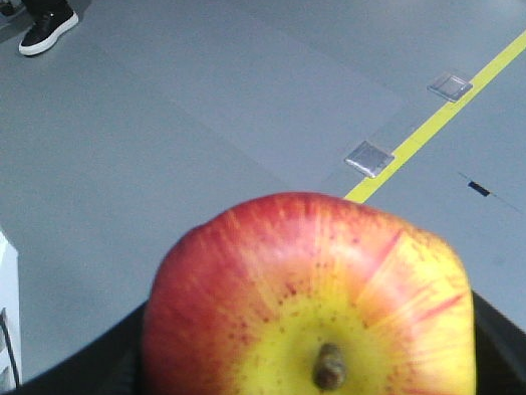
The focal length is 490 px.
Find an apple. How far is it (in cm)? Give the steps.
Location: (308, 323)
Edge pixels: (144, 323), (473, 323)
Span in the image = 473 - 144 = 329 px
Physical span ≈ 6.5 cm
Distance = focal length · physical span / span in the image = 490 · 6.5 / 329 = 9.7 cm
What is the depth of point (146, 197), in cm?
151.2
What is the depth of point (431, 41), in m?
1.939
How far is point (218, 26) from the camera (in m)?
2.038
